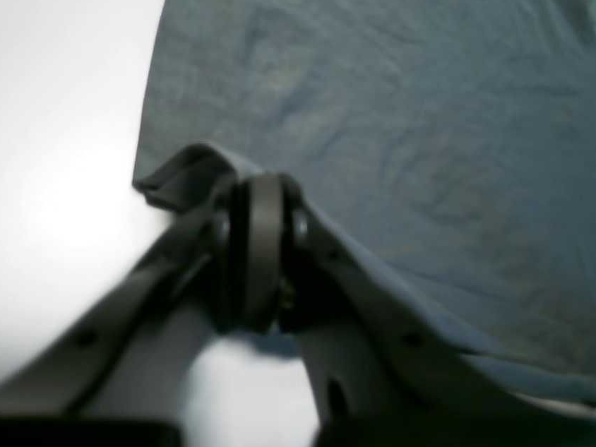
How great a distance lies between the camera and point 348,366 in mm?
76

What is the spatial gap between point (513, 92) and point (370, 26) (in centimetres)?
17.0

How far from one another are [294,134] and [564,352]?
0.994 feet

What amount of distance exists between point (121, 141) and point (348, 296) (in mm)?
136

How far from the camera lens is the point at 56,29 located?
155 mm

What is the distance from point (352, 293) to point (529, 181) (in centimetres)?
33.4

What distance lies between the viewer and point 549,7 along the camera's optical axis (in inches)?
16.38

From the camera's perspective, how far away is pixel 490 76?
0.333 m

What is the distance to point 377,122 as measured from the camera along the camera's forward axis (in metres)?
0.246

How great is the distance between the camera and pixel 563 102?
41.5 centimetres

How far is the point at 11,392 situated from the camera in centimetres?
4.9

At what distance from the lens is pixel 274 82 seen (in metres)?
0.205

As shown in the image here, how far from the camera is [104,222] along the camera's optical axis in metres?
0.157

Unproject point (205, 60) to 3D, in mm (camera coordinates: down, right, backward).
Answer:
(-80, -45, -183)

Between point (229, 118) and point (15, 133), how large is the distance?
9.4 centimetres

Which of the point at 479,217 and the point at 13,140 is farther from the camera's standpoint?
the point at 479,217

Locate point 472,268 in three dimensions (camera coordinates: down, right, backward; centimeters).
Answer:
(3.2, 12.0, -28.5)

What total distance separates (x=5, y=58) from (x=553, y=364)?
16.36 inches

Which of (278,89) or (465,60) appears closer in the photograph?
(278,89)

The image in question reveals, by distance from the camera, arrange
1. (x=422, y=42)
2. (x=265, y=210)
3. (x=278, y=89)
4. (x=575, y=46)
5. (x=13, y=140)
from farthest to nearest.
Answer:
1. (x=575, y=46)
2. (x=422, y=42)
3. (x=278, y=89)
4. (x=13, y=140)
5. (x=265, y=210)

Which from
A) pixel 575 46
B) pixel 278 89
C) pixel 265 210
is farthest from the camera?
pixel 575 46

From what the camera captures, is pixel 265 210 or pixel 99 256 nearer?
pixel 265 210

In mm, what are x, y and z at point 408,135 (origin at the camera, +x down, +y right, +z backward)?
(-58, 71, -262)
